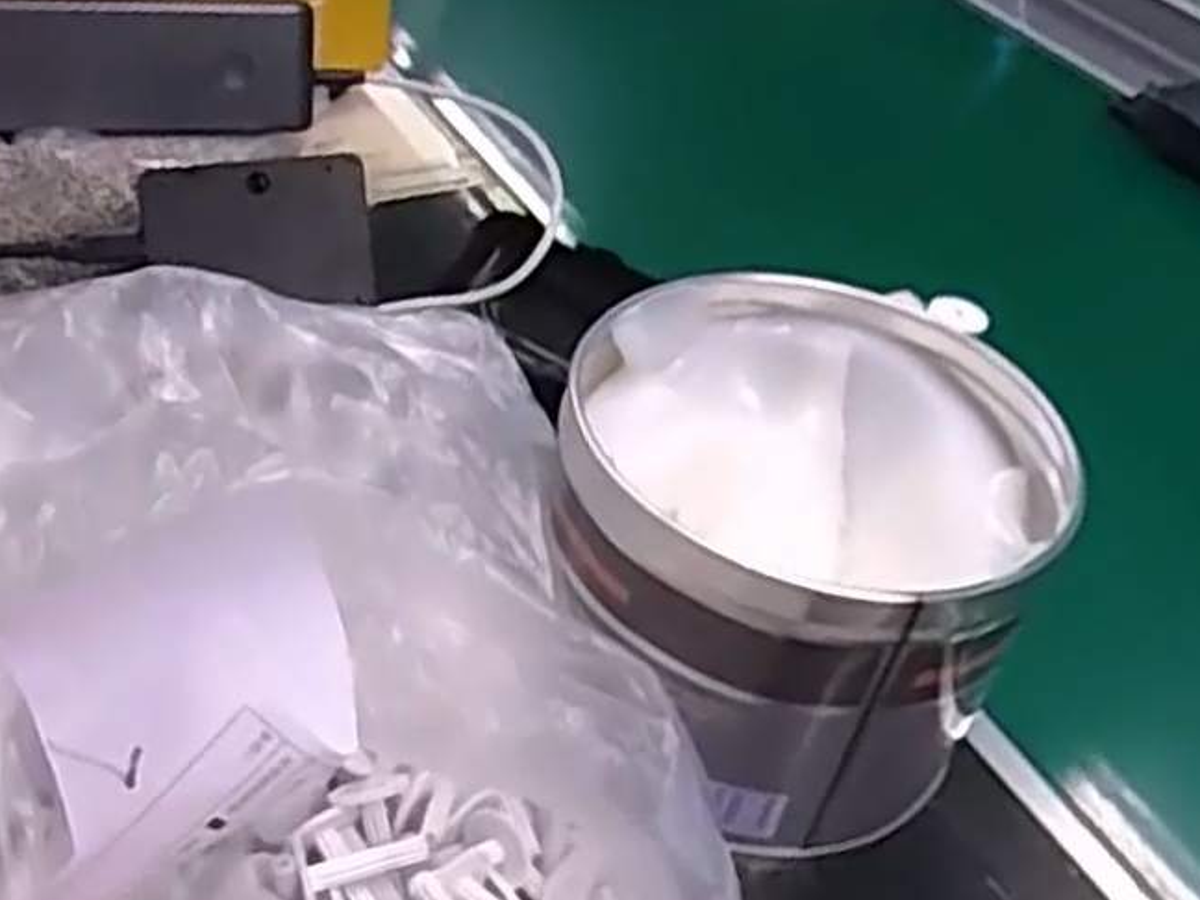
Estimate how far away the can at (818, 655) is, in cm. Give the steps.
Endpoints: (818, 278), (818, 856)
True size ≈ 16.1 cm
Size in pixels = 856 - 278 = 578 px
Focal length ≈ 1370 px
Distance = focal length × true size / size in pixels = 1370 × 16.1 / 578 = 38.2 cm
